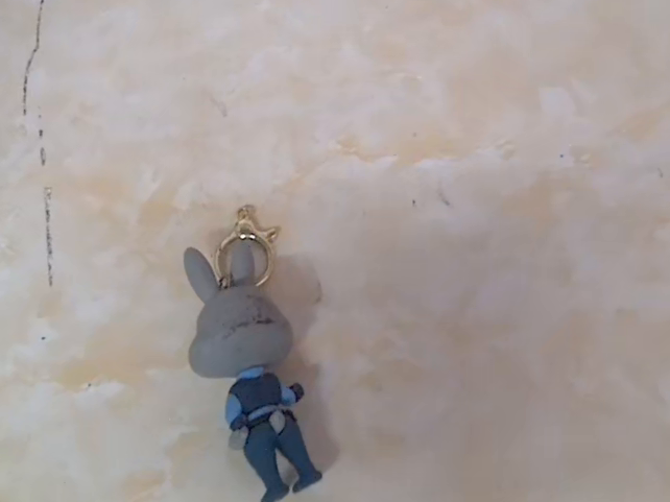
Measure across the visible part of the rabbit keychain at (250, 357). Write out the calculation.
Actual size ≈ 3.3 cm
Opposite edges: (191, 368), (290, 350)
Size in the image = √((290 − 191)² + (368 − 350)²) = 101 px
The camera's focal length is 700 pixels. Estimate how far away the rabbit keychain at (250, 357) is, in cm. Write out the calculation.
Depth = focal length × actual size ÷ size in the image = 700 × 3.3 ÷ 101 = 22.9 cm
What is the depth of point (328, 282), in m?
0.265
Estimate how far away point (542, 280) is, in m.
0.258
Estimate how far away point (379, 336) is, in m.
0.253
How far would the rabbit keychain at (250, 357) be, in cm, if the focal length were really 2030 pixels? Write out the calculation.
Depth = focal length × actual size ÷ size in the image = 2030 × 3.3 ÷ 101 = 66.3 cm
